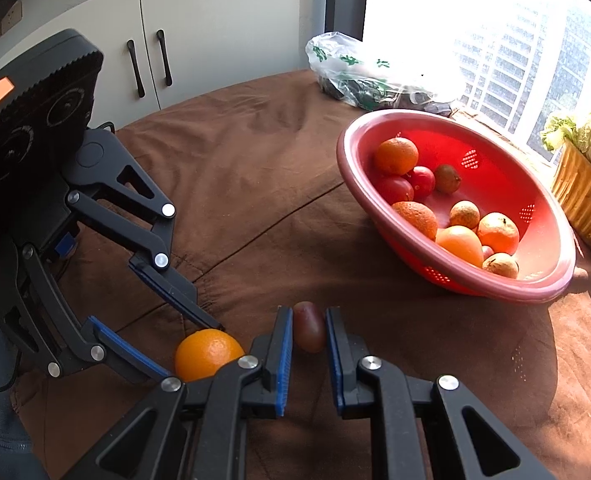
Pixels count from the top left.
Operator: From this vantage point, how far off is the spot at pixel (131, 247)?
Robot: 0.113m
Operator: Find the distance between the small dark red-brown fruit at pixel (309, 327) and the camera.
Robot: 0.115m
Operator: What's the depth of the spot at pixel (439, 301) in this frame?
Robot: 0.137m
